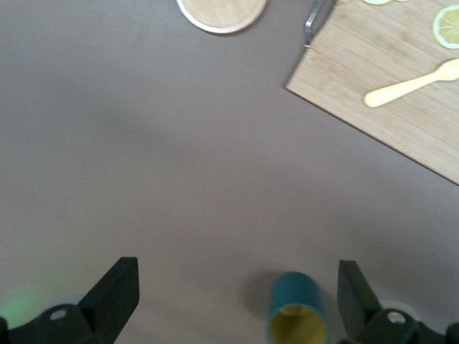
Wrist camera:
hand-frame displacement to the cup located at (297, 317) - 66 mm right / 223 mm down / 333 mm forward
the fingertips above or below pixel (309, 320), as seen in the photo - above
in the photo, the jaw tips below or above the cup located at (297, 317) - above
